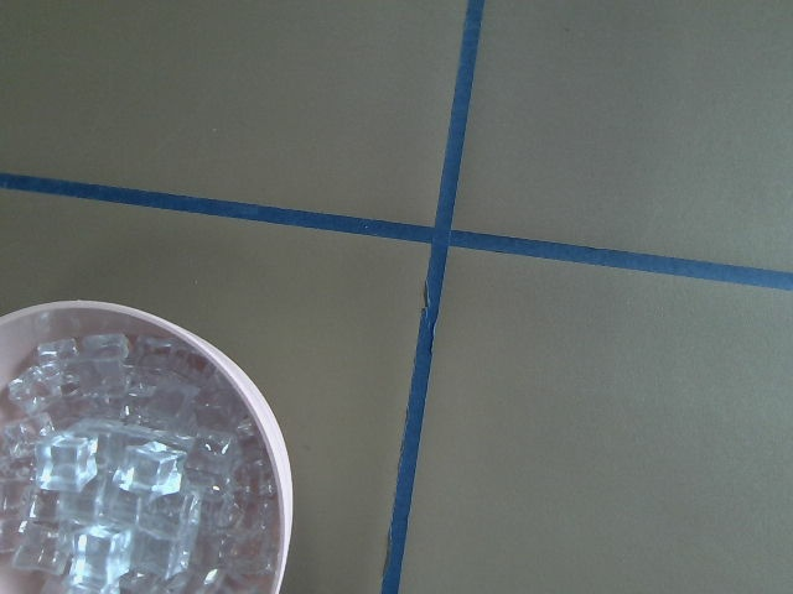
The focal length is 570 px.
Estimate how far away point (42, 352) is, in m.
0.311
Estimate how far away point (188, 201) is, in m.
0.367
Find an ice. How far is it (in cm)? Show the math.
Location: (42, 551)
Endpoints: (38, 569), (46, 524)
Size in the image = √((46 - 38)² + (569 - 524)²) = 46 px
True size ≈ 2.5 cm
Depth = focal length × true size / size in the image = 570 × 2.5 / 46 = 31.0 cm
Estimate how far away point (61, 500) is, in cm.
31.0
